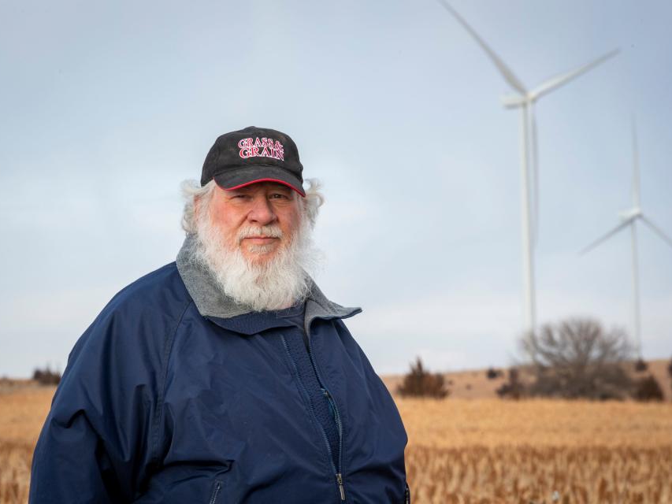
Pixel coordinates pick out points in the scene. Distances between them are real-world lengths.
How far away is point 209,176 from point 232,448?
1487 millimetres

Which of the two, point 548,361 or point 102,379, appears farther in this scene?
point 548,361

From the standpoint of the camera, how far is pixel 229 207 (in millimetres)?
4336

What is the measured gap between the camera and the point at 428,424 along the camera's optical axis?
875 inches

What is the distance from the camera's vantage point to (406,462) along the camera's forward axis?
39.5 ft

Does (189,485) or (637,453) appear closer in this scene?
(189,485)

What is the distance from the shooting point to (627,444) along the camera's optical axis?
61.6 ft

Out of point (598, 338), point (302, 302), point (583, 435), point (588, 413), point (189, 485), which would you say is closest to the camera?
point (189, 485)

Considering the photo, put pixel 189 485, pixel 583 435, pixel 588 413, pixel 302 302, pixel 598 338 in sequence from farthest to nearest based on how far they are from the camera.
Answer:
pixel 598 338, pixel 588 413, pixel 583 435, pixel 302 302, pixel 189 485

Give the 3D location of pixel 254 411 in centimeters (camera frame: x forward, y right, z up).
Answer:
(377, -37, -72)

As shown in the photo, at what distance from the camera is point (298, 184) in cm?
427

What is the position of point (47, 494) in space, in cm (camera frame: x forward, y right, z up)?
(362, -125, -106)

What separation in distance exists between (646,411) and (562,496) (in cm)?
2259

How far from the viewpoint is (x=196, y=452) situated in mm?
3637

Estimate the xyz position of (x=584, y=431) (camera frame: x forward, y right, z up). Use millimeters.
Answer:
(22584, 6756, -4880)

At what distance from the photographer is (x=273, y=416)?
3.79 meters

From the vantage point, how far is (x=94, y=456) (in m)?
3.64

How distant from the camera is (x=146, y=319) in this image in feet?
12.8

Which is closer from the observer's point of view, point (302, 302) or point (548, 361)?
point (302, 302)

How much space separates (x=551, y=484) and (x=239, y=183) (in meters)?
7.51

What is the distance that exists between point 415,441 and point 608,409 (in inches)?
563

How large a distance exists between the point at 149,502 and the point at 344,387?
41.5 inches

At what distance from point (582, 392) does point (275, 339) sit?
40.1m
